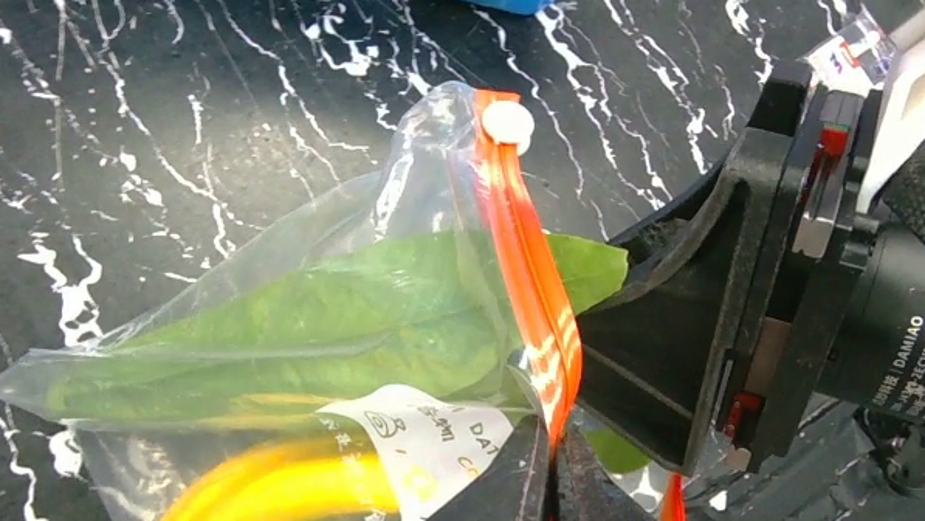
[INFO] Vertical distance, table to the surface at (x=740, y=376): 22.2 centimetres.
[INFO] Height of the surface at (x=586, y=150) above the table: 0.0 centimetres.
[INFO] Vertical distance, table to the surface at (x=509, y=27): 0.0 centimetres.
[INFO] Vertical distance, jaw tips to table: 22.8 centimetres.
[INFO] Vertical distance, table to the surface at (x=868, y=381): 23.5 centimetres.
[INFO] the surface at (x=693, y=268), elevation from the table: 23.1 centimetres.
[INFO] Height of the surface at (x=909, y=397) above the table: 24.0 centimetres.
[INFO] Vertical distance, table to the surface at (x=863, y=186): 26.6 centimetres.
